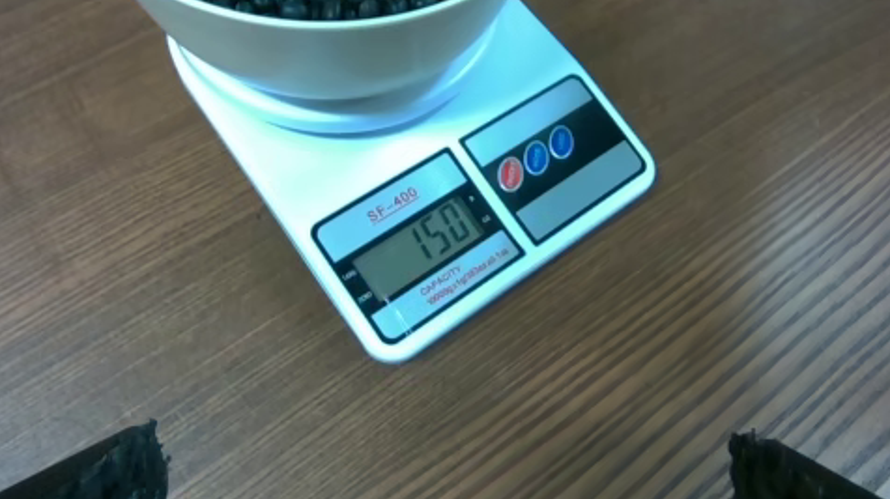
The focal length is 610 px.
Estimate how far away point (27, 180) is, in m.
0.25
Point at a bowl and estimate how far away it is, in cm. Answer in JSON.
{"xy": [361, 58], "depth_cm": 18.8}
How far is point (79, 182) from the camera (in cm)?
25.3
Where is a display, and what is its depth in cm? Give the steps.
Location: (432, 240)
Edge pixels: (367, 282), (472, 214)
Size in the image = sqrt((472 - 367)^2 + (282 - 214)^2) = 125 px
Actual size ≈ 5.1 cm
Depth = focal length * actual size / size in the image = 610 * 5.1 / 125 = 24.9 cm
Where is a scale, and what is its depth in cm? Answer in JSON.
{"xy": [436, 184], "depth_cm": 24.9}
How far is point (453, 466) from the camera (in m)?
0.23
